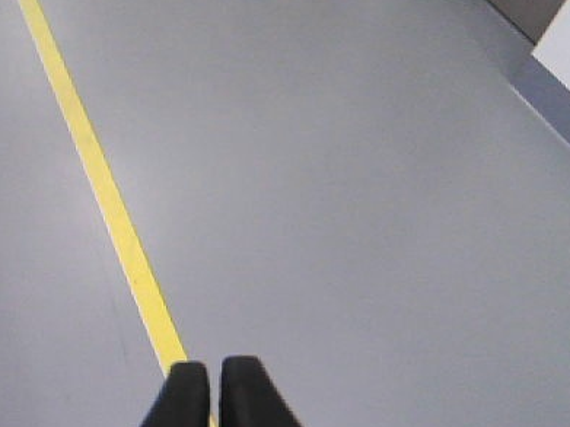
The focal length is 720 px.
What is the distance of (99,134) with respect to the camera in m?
1.646

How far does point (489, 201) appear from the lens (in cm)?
194.7

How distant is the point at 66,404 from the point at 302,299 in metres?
0.537

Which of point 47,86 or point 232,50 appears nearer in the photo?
point 47,86

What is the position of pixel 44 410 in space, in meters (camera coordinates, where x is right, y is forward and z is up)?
(-0.393, 1.139, -0.323)

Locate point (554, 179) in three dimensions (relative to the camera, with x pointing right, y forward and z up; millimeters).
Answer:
(752, 2116, 93)

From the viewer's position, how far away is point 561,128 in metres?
2.295

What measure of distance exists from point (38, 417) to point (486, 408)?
2.803 ft

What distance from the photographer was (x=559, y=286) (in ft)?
5.870

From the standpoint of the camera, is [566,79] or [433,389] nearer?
[433,389]

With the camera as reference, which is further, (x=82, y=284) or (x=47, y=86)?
(x=47, y=86)

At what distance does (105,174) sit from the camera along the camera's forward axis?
1.566 metres

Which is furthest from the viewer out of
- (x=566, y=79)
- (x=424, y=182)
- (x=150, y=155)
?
(x=566, y=79)

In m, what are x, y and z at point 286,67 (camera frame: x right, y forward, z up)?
(0.003, 2.100, 0.423)

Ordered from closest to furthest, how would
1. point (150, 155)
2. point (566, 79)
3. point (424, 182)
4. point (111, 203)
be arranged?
point (111, 203) → point (150, 155) → point (424, 182) → point (566, 79)

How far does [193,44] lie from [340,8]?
0.654 m

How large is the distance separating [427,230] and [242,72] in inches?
26.81

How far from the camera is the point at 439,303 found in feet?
5.298

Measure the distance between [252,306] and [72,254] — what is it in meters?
0.375

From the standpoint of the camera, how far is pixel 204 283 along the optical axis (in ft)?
4.718

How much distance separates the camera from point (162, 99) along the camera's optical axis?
181.6 centimetres

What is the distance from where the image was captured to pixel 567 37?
2.239 m

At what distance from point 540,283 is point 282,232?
64.0 cm
